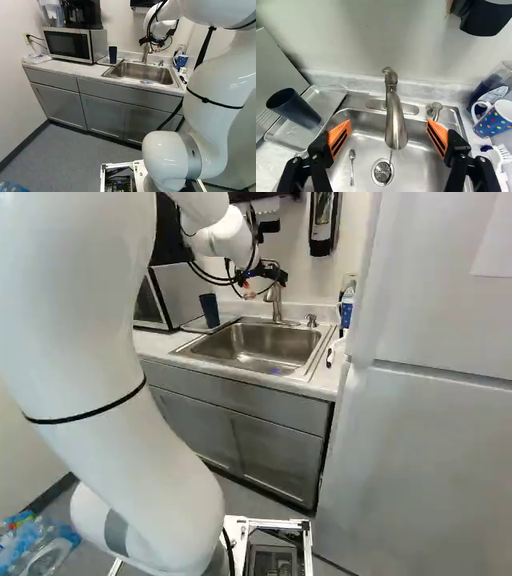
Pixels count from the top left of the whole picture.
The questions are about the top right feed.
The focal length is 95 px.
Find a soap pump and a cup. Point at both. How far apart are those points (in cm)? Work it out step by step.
Soap pump: at (435, 110), depth: about 38.0 cm
Cup: at (296, 110), depth: about 31.4 cm
Gap across the image: about 50.1 cm
Depth gap = 38.0 - 31.4 = 6.6 cm
Total distance = sqrt(gap across the image^2 + depth gap^2) = sqrt(50.1^2 + 6.6^2) = 50.5 cm
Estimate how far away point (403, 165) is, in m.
0.48
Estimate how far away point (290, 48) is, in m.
0.44
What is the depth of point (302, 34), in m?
0.38
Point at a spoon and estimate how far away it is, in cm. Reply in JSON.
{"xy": [352, 166], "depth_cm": 48.3}
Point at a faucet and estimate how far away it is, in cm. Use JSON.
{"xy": [396, 120], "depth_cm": 19.9}
